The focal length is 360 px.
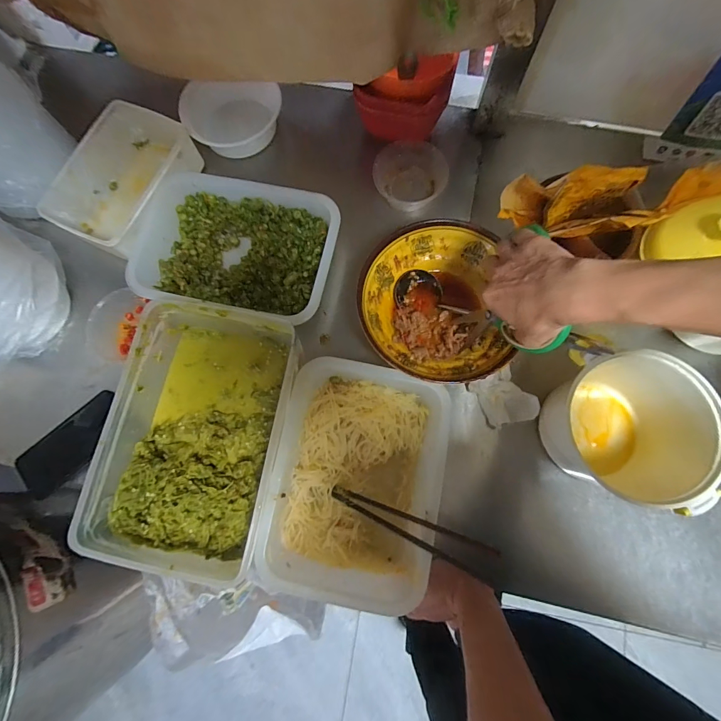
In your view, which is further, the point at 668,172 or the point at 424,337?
the point at 668,172

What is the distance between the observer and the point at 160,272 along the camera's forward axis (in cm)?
56.3

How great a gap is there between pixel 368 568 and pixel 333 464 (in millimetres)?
143

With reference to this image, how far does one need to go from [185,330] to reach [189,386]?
90mm

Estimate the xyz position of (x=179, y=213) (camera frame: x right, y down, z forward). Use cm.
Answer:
(-29.1, -23.6, 58.5)

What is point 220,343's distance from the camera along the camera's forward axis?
0.562 meters

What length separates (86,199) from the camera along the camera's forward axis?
0.609 meters

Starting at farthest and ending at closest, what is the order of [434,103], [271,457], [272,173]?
1. [272,173]
2. [434,103]
3. [271,457]

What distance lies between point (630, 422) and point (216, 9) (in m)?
0.841

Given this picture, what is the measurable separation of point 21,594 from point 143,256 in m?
0.496

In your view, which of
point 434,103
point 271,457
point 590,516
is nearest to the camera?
point 271,457

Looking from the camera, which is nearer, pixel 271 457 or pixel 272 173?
pixel 271 457

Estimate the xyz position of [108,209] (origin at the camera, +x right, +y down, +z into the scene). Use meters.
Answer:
(-0.445, -0.266, 0.641)

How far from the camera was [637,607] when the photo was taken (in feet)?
1.545

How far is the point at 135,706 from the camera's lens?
43.92 inches

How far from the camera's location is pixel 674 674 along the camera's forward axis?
1068mm

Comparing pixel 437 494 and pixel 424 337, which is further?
pixel 424 337

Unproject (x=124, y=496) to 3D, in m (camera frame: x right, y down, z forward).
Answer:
(-0.305, 0.176, 0.470)

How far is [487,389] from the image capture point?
1.698 ft

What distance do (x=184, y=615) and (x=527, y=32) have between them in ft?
3.142

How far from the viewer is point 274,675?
1.108 meters

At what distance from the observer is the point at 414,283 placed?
0.542 meters

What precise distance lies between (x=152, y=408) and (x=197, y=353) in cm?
10.0
